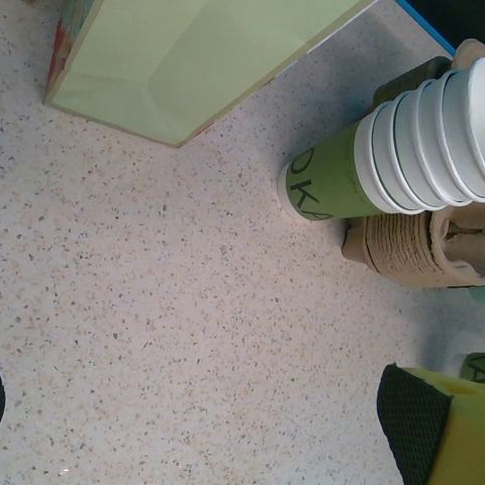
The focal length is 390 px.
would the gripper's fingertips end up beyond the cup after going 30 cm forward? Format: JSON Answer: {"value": true}
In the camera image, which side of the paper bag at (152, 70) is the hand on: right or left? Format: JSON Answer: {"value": "right"}
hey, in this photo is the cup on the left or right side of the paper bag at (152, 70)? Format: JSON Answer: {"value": "right"}
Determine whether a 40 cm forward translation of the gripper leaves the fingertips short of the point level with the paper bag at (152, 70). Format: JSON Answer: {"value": false}
